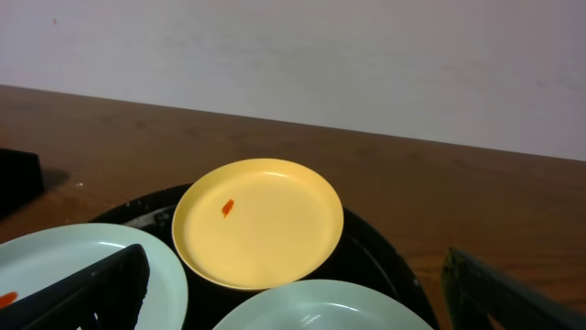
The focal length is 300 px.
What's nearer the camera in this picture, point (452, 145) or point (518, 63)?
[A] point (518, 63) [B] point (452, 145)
A
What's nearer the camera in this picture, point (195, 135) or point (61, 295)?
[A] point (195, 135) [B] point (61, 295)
B
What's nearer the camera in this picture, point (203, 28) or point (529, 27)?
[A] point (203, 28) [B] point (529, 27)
B
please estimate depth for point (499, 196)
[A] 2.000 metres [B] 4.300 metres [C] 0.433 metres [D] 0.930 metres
C
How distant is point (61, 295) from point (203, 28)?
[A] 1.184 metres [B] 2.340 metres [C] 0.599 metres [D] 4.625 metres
C
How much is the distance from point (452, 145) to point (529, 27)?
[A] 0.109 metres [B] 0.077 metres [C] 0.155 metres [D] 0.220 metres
D
